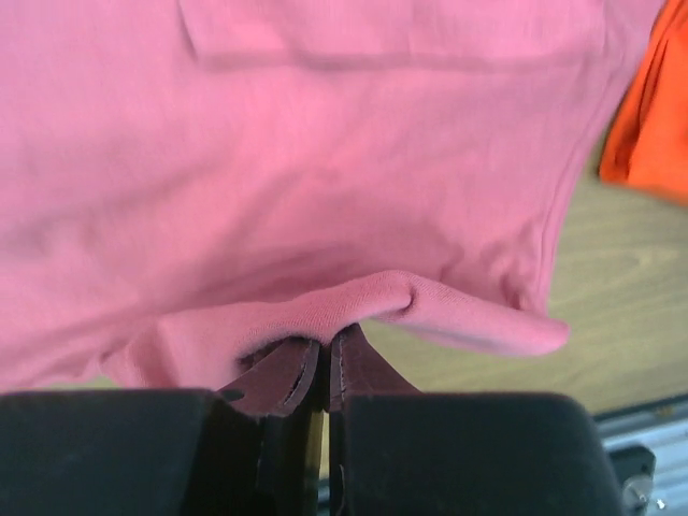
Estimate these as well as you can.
Query: Which is nearer to the camera, would you say: the spot at pixel [597, 391] or the spot at pixel [524, 129]?
Result: the spot at pixel [524, 129]
Query: Measure the straight-line distance from the spot at pixel [306, 268] to the spot at pixel [355, 86]. Use mm.
Result: 92 mm
Query: What's the depth to the spot at pixel [396, 131]? Use mm.
Result: 210 mm
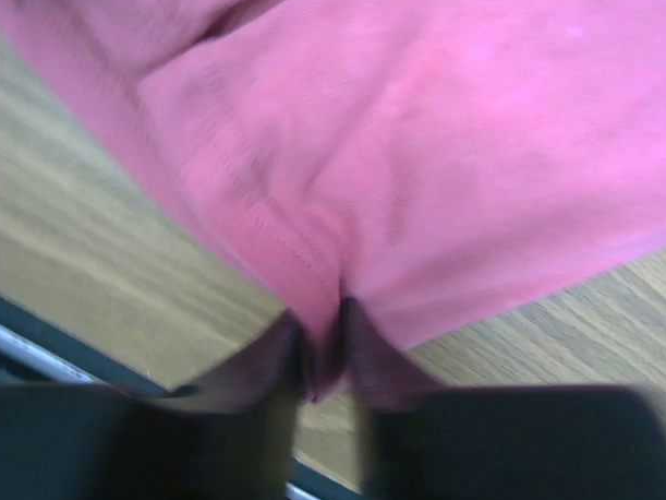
Query: Which is nearer to the camera, would you say: the spot at pixel [360, 145] or the spot at pixel [316, 488]?
Result: the spot at pixel [360, 145]
Query: Measure the straight-line distance from the spot at pixel [267, 370] to the spot at pixel [120, 352]. Use mm.
Result: 102 mm
Query: What's the depth to the spot at pixel [197, 370]? Use mm.
Result: 168 mm
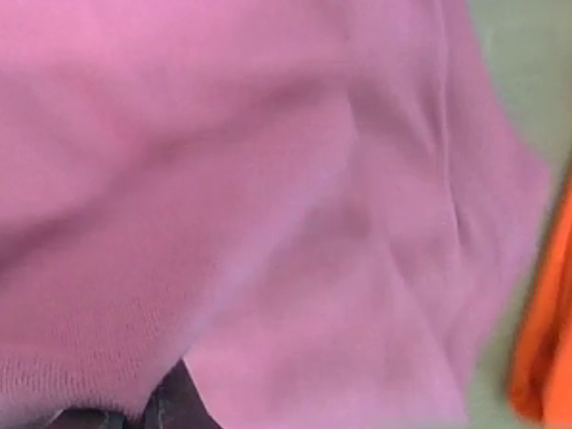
Query: Measure the straight-line distance from the spot at pixel [479, 280] to the spot at pixel [345, 330]. Use mm.
Result: 49 mm
Query: What's the depth to the spot at pixel [125, 255]? Use mm.
Result: 207 mm
